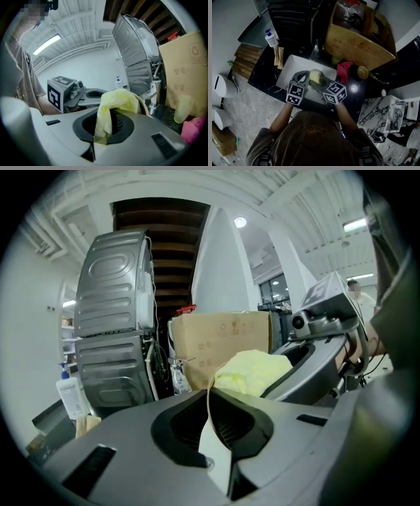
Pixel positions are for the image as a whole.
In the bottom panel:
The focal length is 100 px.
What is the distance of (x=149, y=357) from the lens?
0.55m

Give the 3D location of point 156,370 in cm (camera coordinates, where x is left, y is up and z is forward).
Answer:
(39.1, -24.6, 65.7)

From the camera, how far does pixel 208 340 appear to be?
40.0 cm

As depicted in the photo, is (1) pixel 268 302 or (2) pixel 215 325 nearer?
(2) pixel 215 325

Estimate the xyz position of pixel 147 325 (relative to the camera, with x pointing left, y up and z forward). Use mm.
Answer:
(418, 86, 605)

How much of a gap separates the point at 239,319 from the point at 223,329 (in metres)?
0.10

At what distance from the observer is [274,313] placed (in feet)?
3.37

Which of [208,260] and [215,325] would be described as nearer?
[215,325]

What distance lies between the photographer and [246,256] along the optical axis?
2.455 feet

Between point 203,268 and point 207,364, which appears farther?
point 203,268

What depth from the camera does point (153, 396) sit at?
530 millimetres

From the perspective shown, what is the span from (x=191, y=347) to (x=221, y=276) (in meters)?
1.03

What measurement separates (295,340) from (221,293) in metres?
1.12

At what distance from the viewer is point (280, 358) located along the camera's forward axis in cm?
8.2

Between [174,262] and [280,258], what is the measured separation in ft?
5.24

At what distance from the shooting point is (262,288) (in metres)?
5.00

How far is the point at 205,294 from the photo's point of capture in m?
1.53
